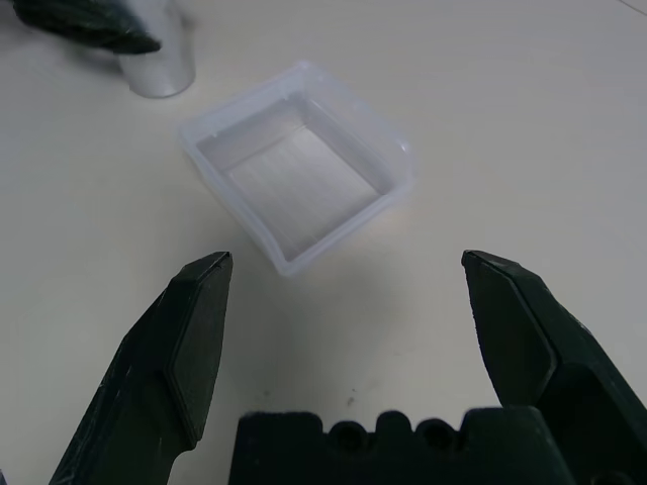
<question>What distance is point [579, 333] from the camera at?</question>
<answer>Around 0.081 m.</answer>
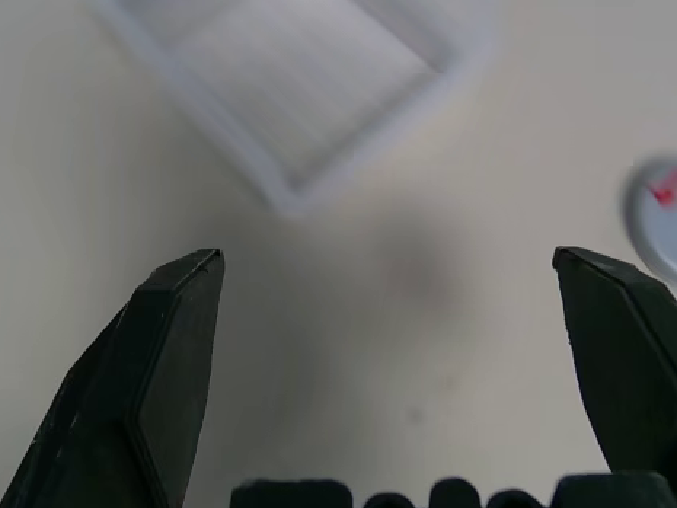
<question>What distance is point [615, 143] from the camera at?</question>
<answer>Around 0.213 m.</answer>
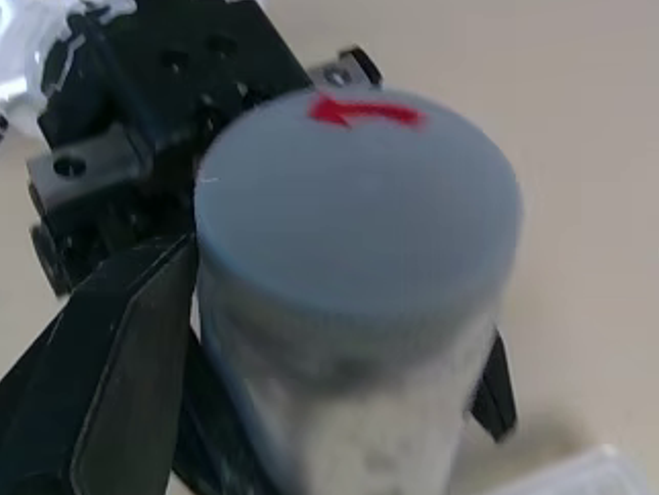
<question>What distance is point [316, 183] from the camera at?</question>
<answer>Around 0.127 m.</answer>
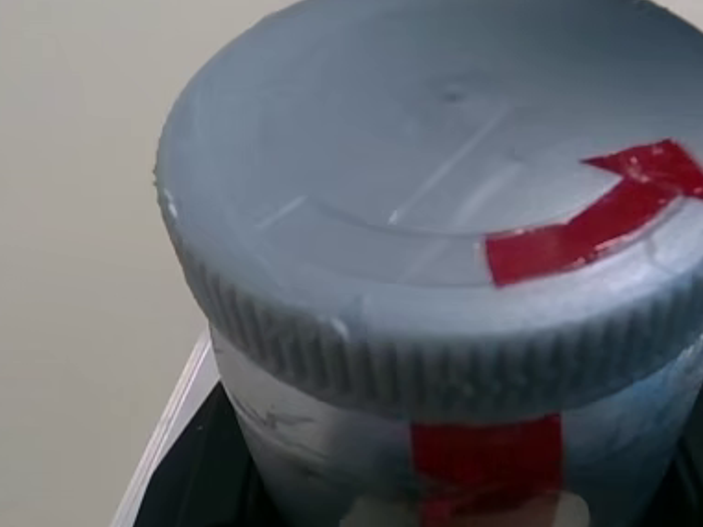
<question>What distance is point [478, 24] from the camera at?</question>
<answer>Around 0.076 m.</answer>
